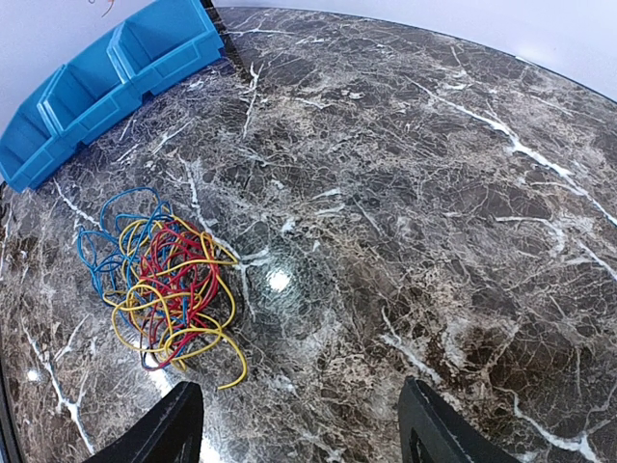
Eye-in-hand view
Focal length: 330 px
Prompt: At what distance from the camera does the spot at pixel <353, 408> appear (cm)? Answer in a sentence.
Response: The scene depth at the spot at pixel <353, 408> is 17.7 centimeters.

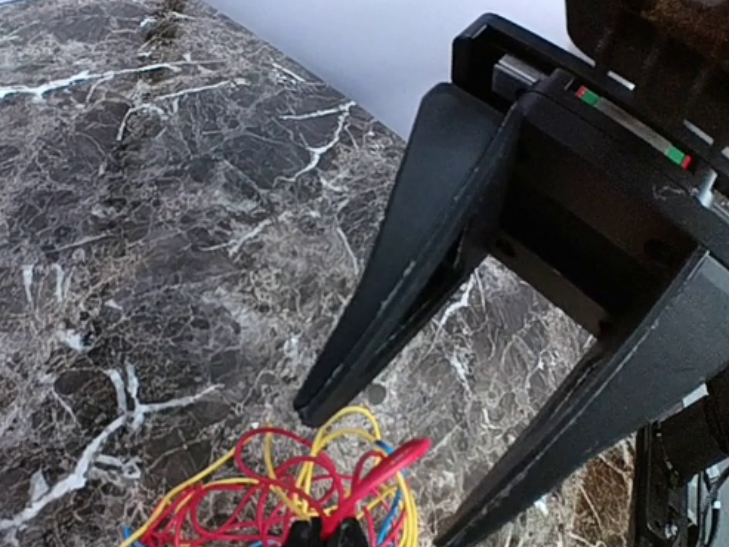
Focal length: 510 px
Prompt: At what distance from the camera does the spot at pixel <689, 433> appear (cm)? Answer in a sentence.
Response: The scene depth at the spot at pixel <689, 433> is 36.7 centimeters.

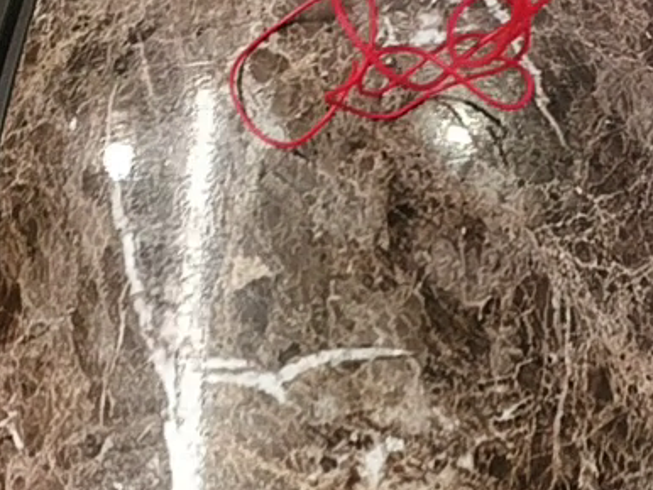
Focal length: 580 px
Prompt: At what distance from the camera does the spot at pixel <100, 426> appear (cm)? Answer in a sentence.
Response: The scene depth at the spot at pixel <100, 426> is 19.8 centimeters.

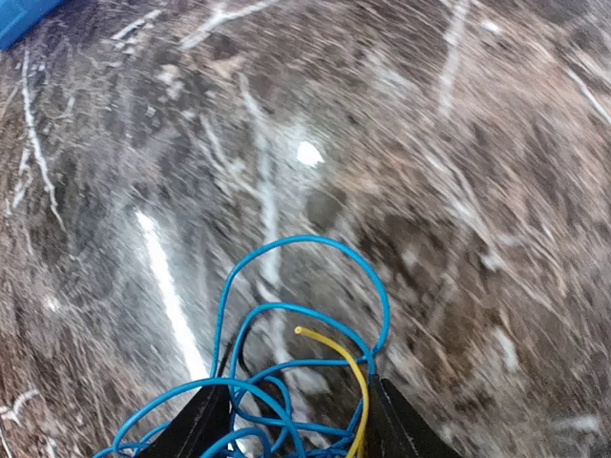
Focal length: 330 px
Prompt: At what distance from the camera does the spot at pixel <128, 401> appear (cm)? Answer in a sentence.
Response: The scene depth at the spot at pixel <128, 401> is 11.6 centimeters.

